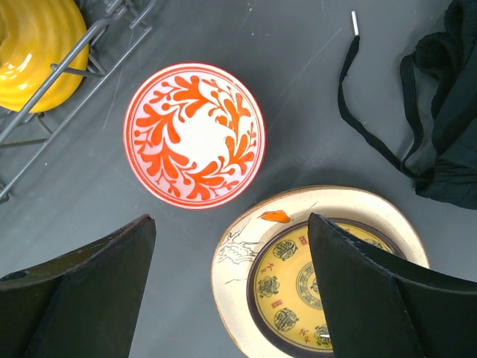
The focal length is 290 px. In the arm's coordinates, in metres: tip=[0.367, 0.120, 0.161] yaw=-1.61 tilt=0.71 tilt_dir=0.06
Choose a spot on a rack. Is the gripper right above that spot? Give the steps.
Rack: at (101, 74)
Spot straight below the gripper: (241, 188)
Error right in the image ~ -0.140 m
Error up in the image ~ 0.098 m
Image right, in the arm's axes = (cos(yaw), sin(yaw)) = (cos(-1.61), sin(-1.61)) = (-0.039, -0.999)
Image up, in the arm's axes = (-sin(yaw), cos(yaw)) = (0.999, -0.039)
Move = error right * image right + error up * image up = -0.140 * (-0.039, -0.999) + 0.098 * (0.999, -0.039) = (0.103, 0.136) m
New position = tip + move = (0.367, 0.120) + (0.103, 0.136) = (0.470, 0.256) m
Length of the move = sqrt(0.103**2 + 0.136**2) = 0.171 m
Lined up (within 0.02 m)? 0.171 >= 0.02, so no
